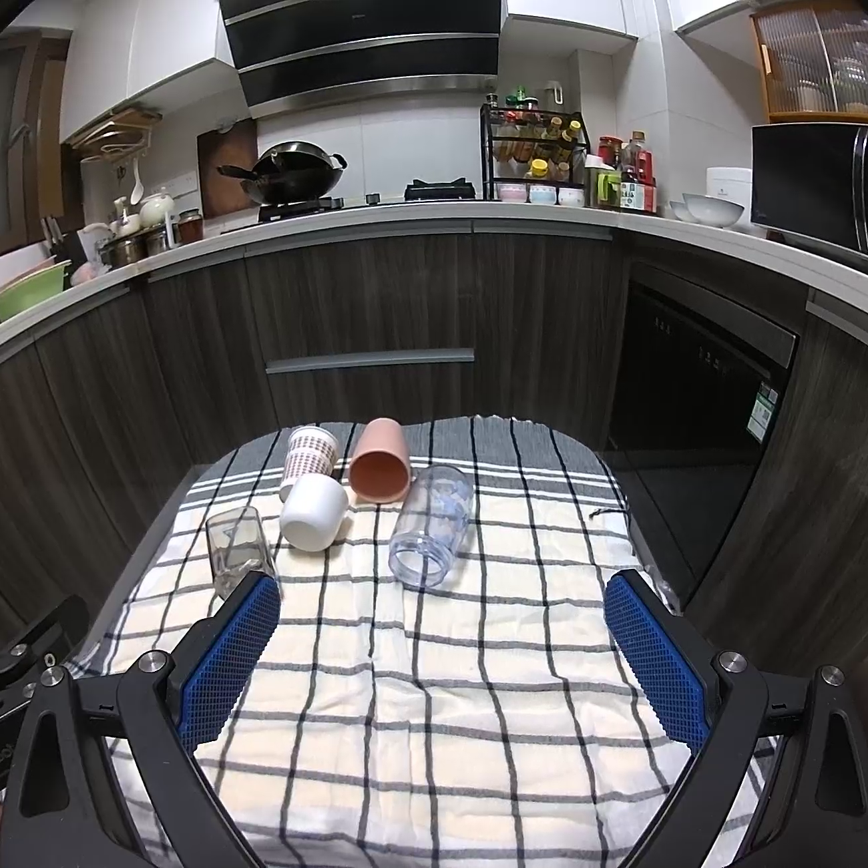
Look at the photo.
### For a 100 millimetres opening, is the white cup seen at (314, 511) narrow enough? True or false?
true

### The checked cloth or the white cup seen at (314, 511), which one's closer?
the checked cloth

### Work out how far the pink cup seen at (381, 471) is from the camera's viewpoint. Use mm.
497 millimetres

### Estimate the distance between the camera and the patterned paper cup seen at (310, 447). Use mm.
492 millimetres

